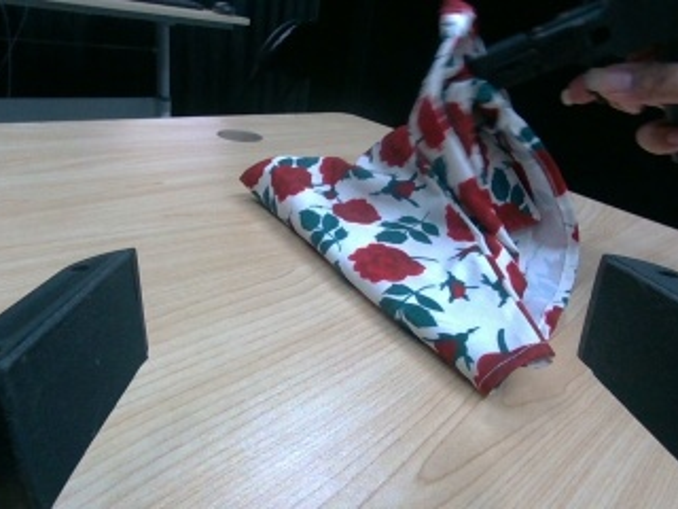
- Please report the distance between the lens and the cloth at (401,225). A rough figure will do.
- 286 mm
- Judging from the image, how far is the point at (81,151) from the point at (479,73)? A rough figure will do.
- 320 mm
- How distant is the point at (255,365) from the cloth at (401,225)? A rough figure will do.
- 137 mm
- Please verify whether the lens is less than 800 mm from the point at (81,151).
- yes
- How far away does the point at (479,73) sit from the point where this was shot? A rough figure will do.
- 274 mm
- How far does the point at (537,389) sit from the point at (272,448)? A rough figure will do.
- 120 mm
